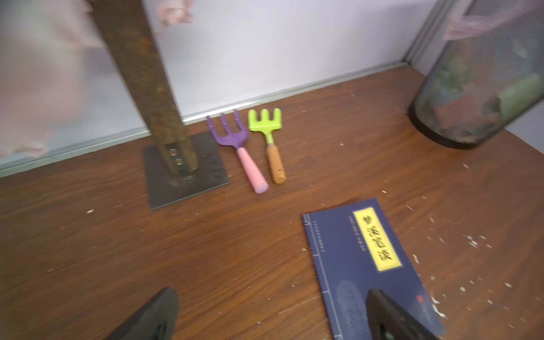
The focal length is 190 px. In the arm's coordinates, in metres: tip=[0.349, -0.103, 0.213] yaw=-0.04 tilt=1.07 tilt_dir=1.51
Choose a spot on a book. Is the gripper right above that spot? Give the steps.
Book: at (353, 259)
Spot straight below the gripper: (266, 310)
Offset right in the image ≈ 0.134 m
Offset up in the image ≈ 0.063 m
Image right, in the arm's axes = (cos(yaw), sin(yaw)) = (cos(-0.04), sin(-0.04)) = (0.999, -0.040)
Image up, in the arm's axes = (-sin(yaw), cos(yaw)) = (0.040, 0.999)
Move = offset right * image right + offset up * image up = 0.134 * (0.999, -0.040) + 0.063 * (0.040, 0.999) = (0.136, 0.058) m
New position = tip + move = (0.349, -0.103) + (0.136, 0.058) = (0.485, -0.045) m
Length of the move = sqrt(0.136^2 + 0.058^2) = 0.148 m
Lined up (within 0.02 m)? 0.148 >= 0.02, so no
